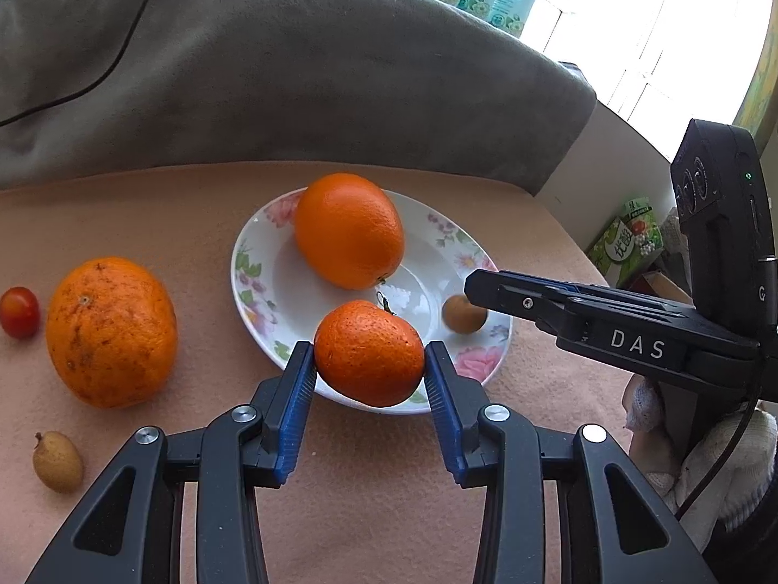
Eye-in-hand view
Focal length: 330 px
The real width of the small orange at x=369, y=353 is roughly 3.8 cm.
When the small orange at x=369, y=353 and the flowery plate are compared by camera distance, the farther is the flowery plate.
